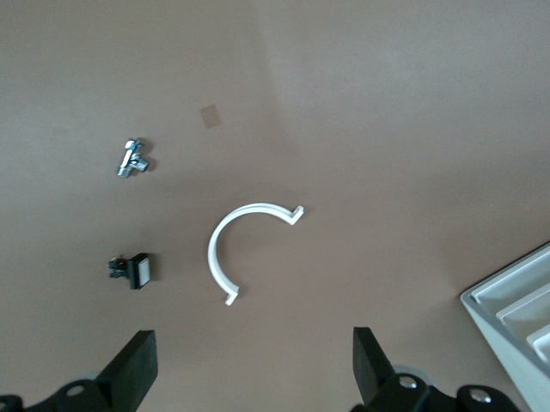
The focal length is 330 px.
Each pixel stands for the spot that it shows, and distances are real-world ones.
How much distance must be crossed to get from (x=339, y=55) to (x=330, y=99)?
6.0 centimetres

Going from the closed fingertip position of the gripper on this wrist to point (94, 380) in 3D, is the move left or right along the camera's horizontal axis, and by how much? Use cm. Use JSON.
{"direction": "left", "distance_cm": 5.3}

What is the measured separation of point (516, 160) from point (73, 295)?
74.0cm

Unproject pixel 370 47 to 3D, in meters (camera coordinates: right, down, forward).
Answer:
(0.129, -0.226, 0.460)

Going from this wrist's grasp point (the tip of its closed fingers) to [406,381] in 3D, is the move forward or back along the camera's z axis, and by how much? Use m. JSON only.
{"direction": "back", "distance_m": 0.060}

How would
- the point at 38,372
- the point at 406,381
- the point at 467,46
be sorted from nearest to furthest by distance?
the point at 406,381 → the point at 467,46 → the point at 38,372

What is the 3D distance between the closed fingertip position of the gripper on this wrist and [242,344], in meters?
0.454

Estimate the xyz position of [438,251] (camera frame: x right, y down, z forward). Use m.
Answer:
(0.262, 0.067, 0.540)

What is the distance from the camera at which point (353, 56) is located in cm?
46.3

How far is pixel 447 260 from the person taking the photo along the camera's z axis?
0.544 meters

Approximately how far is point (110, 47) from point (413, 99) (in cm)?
43.3

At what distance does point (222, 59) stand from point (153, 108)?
121 mm

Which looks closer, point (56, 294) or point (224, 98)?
point (224, 98)

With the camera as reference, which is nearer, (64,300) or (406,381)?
(406,381)

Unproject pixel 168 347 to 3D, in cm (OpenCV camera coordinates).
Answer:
(-19.2, 24.1, 58.0)

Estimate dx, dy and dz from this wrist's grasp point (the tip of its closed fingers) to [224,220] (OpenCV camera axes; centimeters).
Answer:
(-7.0, -4.6, 34.2)

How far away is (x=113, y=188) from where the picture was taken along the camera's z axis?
1.663ft

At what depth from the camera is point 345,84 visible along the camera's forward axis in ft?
1.549

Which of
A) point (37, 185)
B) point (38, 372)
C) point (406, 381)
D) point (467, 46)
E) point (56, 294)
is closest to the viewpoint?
point (406, 381)

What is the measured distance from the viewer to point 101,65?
46.2 centimetres

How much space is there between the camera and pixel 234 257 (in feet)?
1.765

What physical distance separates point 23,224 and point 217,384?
16.62 inches

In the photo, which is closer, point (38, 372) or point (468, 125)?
point (468, 125)

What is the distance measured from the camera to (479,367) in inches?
23.63

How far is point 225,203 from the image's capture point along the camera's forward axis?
515 mm

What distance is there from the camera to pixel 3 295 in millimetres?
551

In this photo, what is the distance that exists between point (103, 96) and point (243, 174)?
228mm
